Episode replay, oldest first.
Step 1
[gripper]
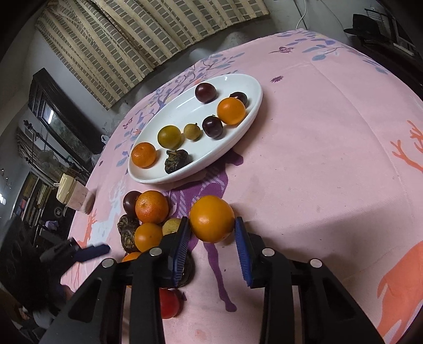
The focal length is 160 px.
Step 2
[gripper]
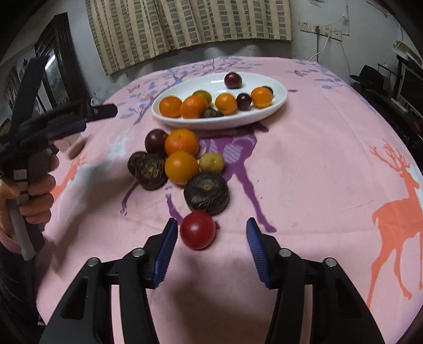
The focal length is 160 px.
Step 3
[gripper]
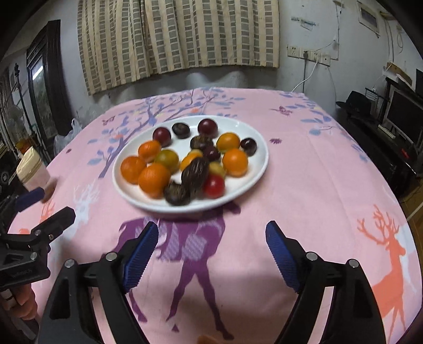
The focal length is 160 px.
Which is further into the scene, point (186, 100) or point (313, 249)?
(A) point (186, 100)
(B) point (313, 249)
A
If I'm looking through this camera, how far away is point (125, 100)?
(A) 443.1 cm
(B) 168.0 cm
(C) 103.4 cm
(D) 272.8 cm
C
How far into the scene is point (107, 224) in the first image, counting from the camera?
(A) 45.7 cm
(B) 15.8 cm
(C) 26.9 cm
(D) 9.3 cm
C
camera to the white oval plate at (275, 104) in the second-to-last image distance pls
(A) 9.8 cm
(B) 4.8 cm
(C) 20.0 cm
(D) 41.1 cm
C
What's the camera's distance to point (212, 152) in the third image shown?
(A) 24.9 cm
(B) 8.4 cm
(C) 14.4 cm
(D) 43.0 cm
A
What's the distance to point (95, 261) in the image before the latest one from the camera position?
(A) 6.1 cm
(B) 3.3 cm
A
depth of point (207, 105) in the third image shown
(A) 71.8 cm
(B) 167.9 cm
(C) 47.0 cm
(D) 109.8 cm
C
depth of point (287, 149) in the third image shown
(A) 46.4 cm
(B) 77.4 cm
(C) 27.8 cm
C
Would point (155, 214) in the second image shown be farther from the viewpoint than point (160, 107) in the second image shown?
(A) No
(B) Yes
A
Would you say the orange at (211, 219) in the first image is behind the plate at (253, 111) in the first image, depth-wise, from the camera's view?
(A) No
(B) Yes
A
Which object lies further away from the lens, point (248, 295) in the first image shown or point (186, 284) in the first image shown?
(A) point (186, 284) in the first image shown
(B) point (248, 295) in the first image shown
A
